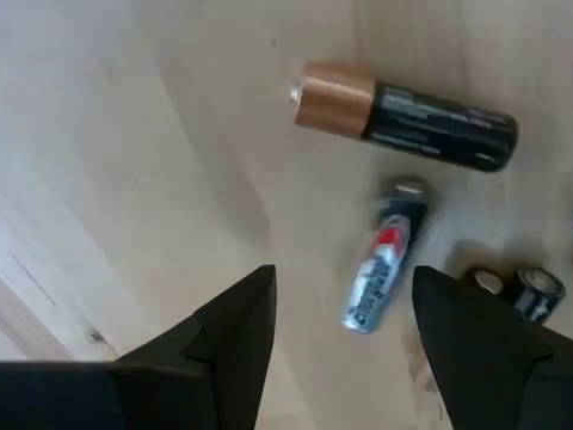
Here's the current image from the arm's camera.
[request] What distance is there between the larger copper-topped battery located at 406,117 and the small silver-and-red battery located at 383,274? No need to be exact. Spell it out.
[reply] Five centimetres
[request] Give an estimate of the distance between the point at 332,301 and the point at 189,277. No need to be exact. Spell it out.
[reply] Five centimetres
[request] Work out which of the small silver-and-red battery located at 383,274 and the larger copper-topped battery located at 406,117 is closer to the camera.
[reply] The larger copper-topped battery
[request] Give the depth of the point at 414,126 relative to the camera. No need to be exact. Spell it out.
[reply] Eight centimetres
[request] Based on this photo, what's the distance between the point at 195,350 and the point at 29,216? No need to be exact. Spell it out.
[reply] Nine centimetres
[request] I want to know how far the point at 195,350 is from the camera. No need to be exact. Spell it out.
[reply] Six centimetres
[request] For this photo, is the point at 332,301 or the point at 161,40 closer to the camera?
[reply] The point at 161,40
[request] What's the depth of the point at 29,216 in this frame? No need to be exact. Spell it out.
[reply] Thirteen centimetres
